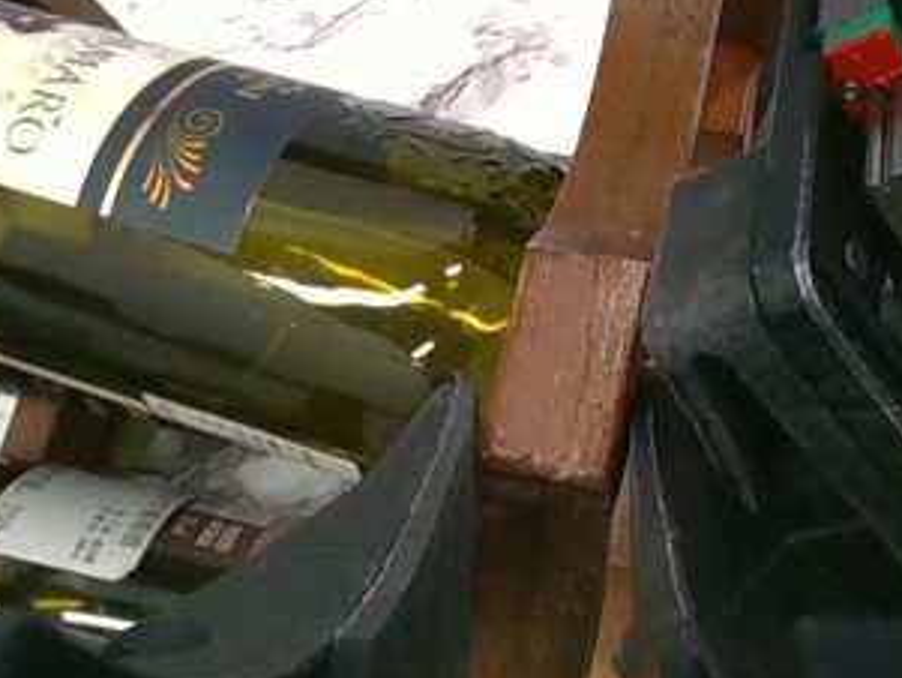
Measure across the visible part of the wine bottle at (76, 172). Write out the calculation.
Real size ≈ 6.6 cm
Edges: (24, 366), (115, 33)
Size in pixels = sqrt((115 - 24)^2 + (366 - 33)^2) = 345 px
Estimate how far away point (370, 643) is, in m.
0.071
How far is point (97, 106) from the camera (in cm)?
21.4
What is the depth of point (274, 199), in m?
0.203
